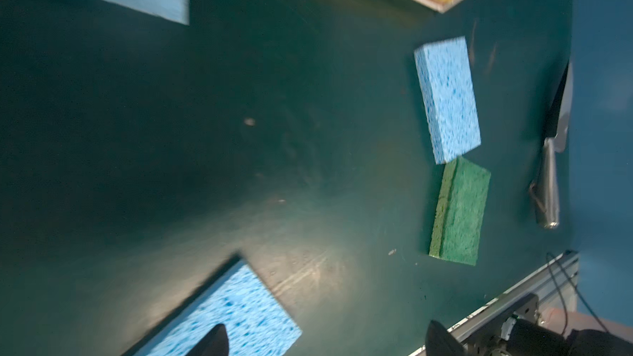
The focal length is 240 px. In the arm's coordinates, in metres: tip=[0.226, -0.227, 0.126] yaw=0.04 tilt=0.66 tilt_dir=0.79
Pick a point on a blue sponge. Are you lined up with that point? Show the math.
Blue sponge: pixel (443, 69)
Spot straight below the gripper: (259, 250)
Gap right in the image ≈ 0.196 m
Gap up in the image ≈ 0.165 m
Image right, in the arm's axes = (cos(yaw), sin(yaw)) = (cos(0.04), sin(0.04)) = (0.999, 0.040)
Image up, in the arm's axes = (-sin(yaw), cos(yaw)) = (-0.040, 0.999)
Move = gap right · image right + gap up · image up = 0.196 · (0.999, 0.040) + 0.165 · (-0.040, 0.999) = (0.189, 0.173) m
New position = tip + move = (0.226, -0.227) + (0.189, 0.173) = (0.415, -0.054) m
Distance to move = √(0.189² + 0.173²) = 0.256 m
Lined up (within 0.02 m)? 0.256 ≥ 0.02, so no
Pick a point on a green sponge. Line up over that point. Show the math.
Green sponge: pixel (455, 237)
Spot straight below the gripper: (259, 250)
Gap right in the image ≈ 0.226 m
Gap up in the image ≈ -0.013 m (measured in the arm's xy plane; from this camera angle, the point appears above the landing spot)
Image right, in the arm's axes = (cos(yaw), sin(yaw)) = (cos(0.04), sin(0.04)) = (0.999, 0.040)
Image up, in the arm's axes = (-sin(yaw), cos(yaw)) = (-0.040, 0.999)
Move = gap right · image right + gap up · image up = 0.226 · (0.999, 0.040) + (-0.013) · (-0.040, 0.999) = (0.226, -0.004) m
New position = tip + move = (0.226, -0.227) + (0.226, -0.004) = (0.452, -0.231) m
Distance to move = √(0.226² + (-0.004)²) = 0.226 m
Lined up already (within 0.02 m)? 0.226 ≥ 0.02, so no
